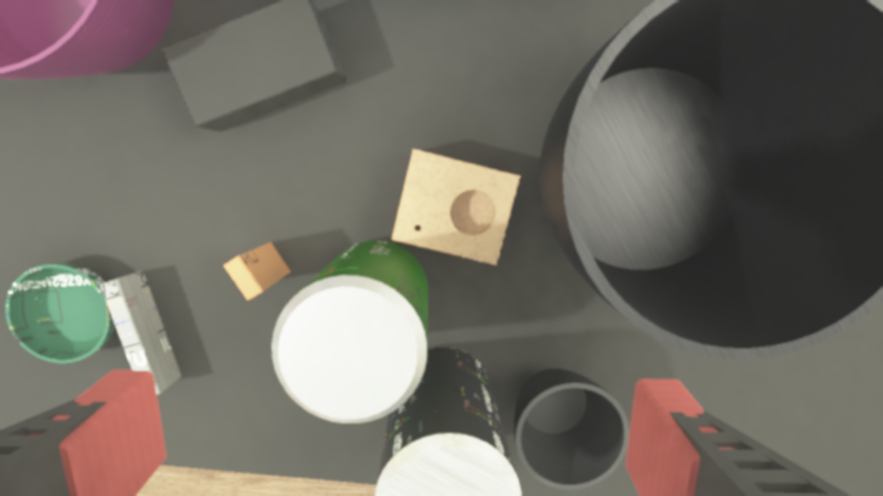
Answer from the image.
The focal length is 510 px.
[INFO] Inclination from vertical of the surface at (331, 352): 90°
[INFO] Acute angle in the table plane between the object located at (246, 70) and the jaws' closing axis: 21°
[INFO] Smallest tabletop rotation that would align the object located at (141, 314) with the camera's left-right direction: 75°
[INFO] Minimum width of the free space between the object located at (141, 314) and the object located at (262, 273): 3 inches
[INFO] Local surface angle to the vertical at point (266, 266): 0°
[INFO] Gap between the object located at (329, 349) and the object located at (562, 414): 3 inches
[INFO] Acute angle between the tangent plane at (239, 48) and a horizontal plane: 0°
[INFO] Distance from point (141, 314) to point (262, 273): 4 inches
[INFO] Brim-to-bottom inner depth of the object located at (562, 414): 2 inches
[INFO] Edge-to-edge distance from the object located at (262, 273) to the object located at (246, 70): 3 inches
